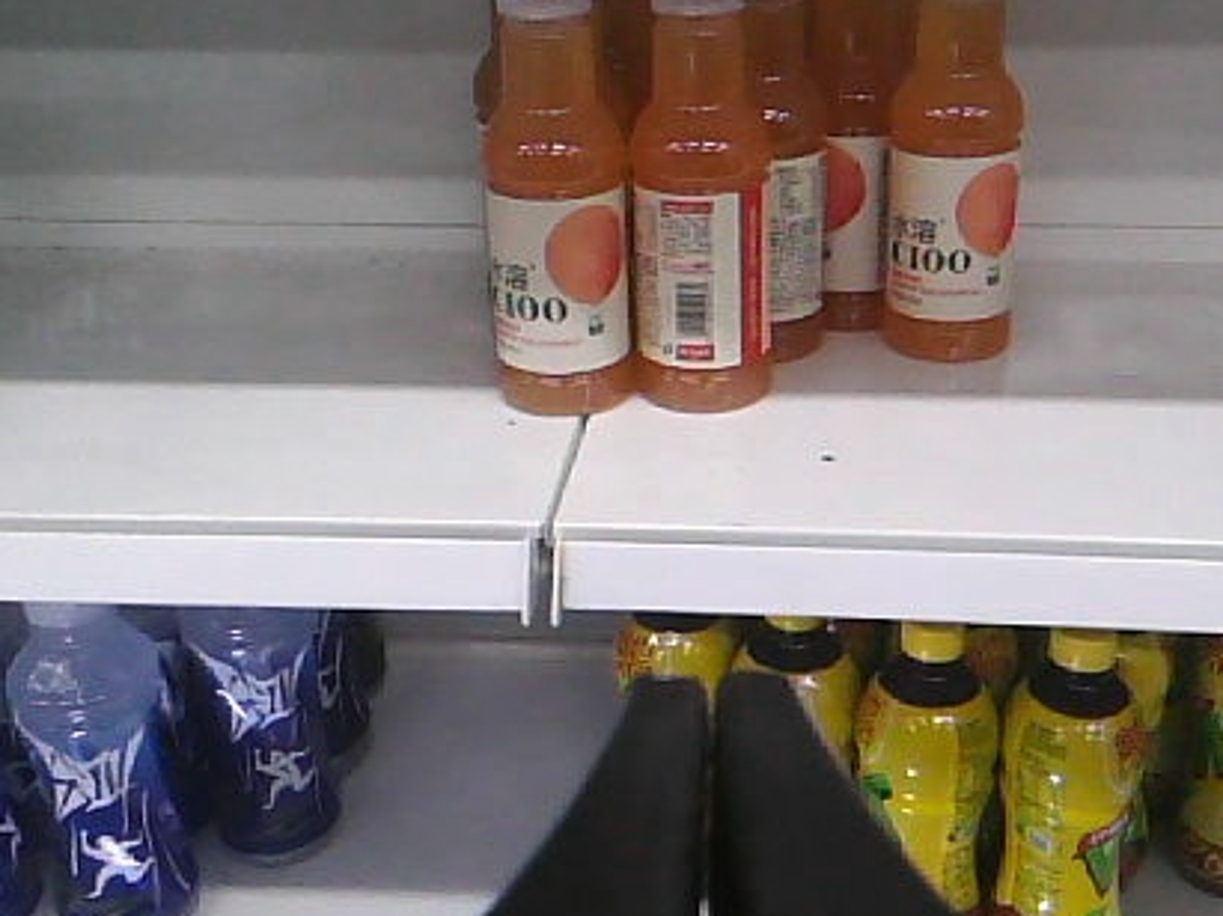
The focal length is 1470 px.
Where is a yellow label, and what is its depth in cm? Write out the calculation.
Position in the image: (1069, 765)
Edge pixels: (1007, 812), (1125, 826)
Apparent size = √((1125 - 1007)² + (826 - 812)²) = 119 px
Actual size ≈ 5.4 cm
Distance from the camera = focal length · actual size / apparent size = 1470 · 5.4 / 119 = 66.7 cm
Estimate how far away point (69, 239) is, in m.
0.898
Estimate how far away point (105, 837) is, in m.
0.742
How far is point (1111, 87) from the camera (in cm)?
82.8
